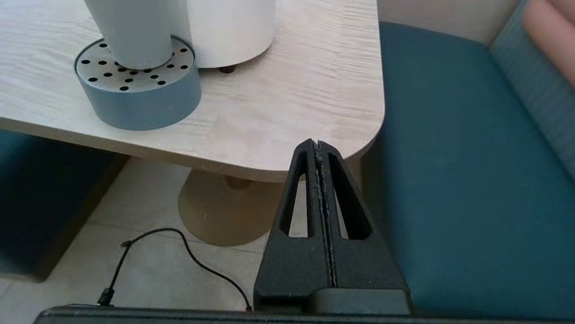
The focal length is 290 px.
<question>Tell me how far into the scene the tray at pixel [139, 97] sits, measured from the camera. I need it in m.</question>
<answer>0.281 m</answer>
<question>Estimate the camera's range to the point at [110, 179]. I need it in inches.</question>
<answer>42.9 in</answer>
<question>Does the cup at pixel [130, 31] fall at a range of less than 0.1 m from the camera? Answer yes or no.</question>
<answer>no</answer>
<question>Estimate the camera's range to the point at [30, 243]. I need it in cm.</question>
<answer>77.4 cm</answer>
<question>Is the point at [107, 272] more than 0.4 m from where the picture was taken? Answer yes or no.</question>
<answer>yes</answer>
